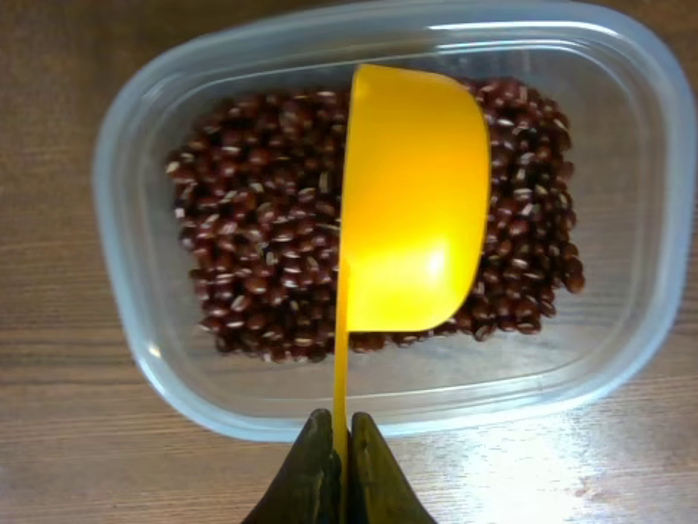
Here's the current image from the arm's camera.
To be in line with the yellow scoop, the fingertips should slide 1.5 cm right.
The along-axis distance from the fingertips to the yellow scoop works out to 3.3 cm.
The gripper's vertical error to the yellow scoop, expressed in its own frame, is 4.8 cm up.
